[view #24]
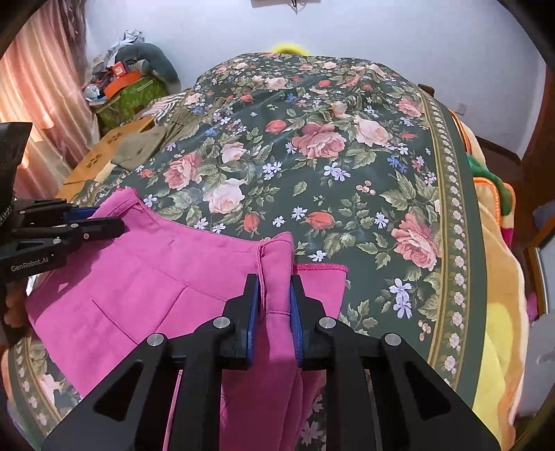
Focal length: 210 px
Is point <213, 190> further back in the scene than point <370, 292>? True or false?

true

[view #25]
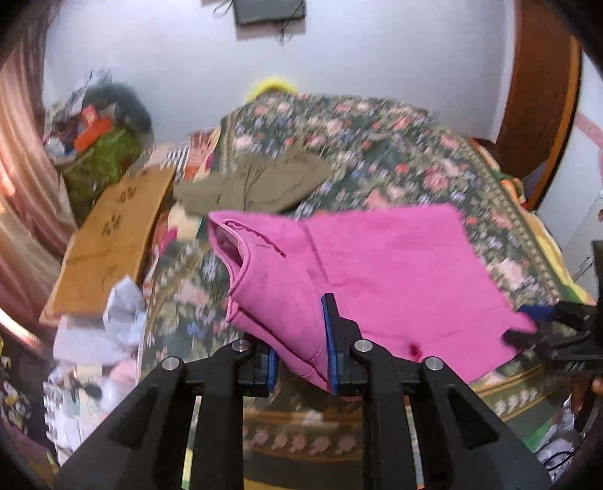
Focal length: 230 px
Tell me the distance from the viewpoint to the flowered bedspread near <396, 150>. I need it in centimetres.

42.3 cm

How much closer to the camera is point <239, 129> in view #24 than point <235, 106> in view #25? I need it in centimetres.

99.6 cm

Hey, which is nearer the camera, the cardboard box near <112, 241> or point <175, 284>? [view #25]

point <175, 284>

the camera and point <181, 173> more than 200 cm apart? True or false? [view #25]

false

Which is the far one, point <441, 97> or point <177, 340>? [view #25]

point <441, 97>

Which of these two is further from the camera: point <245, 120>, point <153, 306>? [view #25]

point <245, 120>

